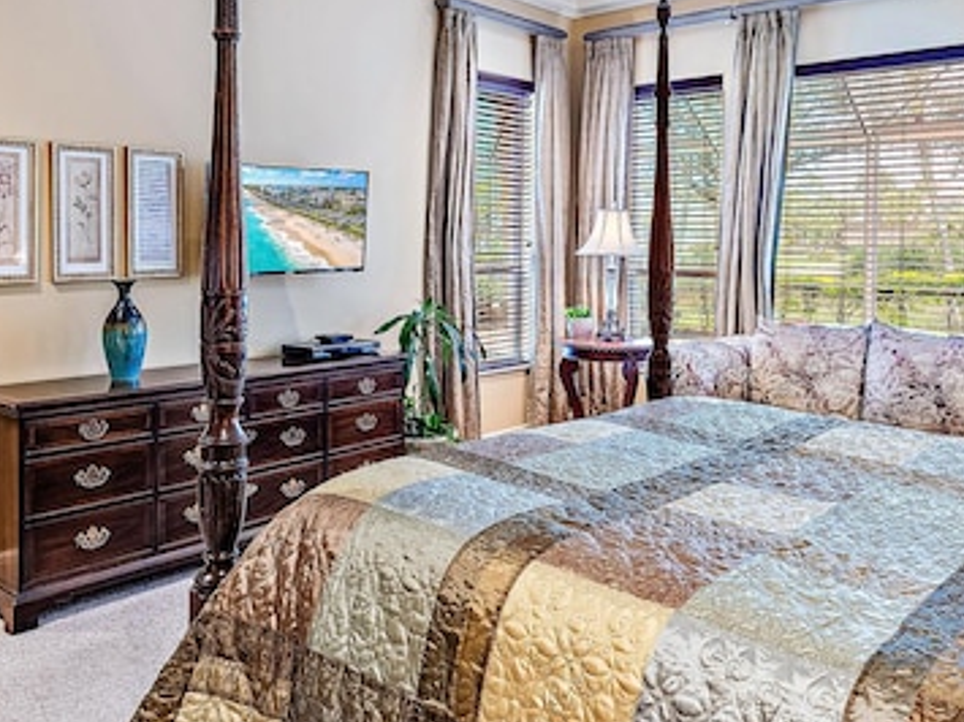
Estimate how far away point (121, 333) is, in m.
3.400
